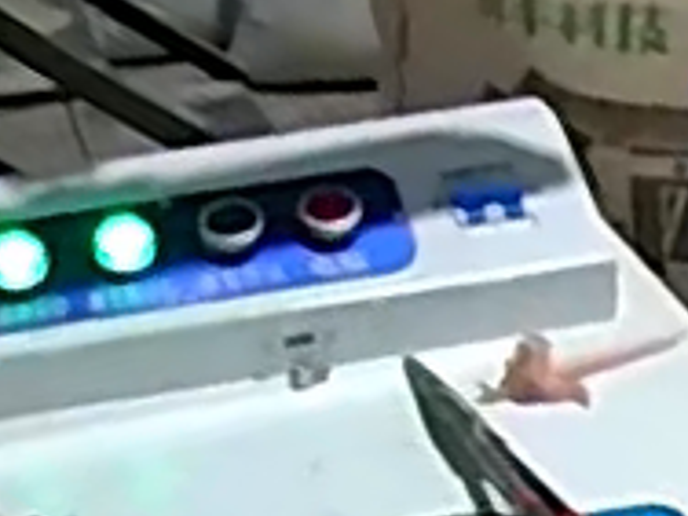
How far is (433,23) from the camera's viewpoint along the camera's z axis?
3.907 ft

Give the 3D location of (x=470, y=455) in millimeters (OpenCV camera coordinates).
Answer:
(48, 76, 787)

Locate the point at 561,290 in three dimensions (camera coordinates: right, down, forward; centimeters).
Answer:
(9.2, 1.4, 86.9)

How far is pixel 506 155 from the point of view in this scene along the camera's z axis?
3.042 feet

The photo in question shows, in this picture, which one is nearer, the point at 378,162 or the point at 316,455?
the point at 316,455

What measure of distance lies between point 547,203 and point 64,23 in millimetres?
1247

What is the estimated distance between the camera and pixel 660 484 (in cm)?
76.3

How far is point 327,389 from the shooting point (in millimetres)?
844

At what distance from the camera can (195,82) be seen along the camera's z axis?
230.8cm

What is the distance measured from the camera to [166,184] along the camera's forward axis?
895mm

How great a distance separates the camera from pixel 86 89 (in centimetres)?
213.4

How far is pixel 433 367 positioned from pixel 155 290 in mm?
121

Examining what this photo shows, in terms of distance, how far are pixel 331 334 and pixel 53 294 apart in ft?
0.388

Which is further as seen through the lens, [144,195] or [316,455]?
[144,195]

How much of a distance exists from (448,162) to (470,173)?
1.1 cm

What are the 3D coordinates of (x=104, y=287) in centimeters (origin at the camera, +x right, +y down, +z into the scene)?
(-10.1, 1.2, 85.7)

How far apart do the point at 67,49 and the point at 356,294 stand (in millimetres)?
1240

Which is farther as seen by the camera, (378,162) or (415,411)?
(378,162)

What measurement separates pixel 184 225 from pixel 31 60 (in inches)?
48.82

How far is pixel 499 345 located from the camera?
856 millimetres

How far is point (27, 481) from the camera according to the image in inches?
31.66
